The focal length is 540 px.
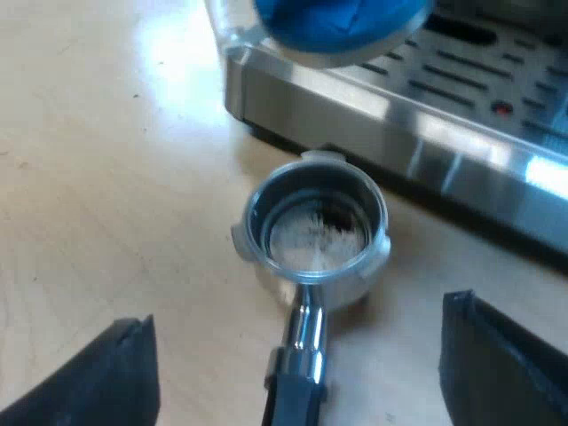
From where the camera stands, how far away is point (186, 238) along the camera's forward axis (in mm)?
304

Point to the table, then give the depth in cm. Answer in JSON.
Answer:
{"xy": [106, 177], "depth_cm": 34.1}

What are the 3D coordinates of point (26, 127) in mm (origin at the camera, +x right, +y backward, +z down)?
(-184, -380, -66)

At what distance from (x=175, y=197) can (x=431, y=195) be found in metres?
0.15

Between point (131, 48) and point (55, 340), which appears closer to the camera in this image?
point (55, 340)

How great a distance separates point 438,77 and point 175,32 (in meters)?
0.24

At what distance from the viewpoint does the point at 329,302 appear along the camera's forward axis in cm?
22.6

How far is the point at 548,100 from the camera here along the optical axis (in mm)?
270

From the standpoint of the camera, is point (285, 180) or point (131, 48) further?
point (131, 48)

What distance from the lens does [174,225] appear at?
311mm

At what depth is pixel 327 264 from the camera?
233mm

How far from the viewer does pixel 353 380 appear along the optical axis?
0.25 m

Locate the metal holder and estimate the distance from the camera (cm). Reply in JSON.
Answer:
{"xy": [315, 232], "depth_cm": 24.2}

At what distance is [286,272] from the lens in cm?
21.4

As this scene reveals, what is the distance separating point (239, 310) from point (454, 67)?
0.564ft

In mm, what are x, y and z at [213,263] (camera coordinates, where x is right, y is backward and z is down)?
(-42, -292, 22)

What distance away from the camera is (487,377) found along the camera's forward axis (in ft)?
0.30

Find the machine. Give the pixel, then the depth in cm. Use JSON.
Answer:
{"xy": [426, 114], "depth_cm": 27.0}

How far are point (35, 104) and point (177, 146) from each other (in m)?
0.12

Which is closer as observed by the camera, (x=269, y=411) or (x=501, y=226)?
(x=269, y=411)
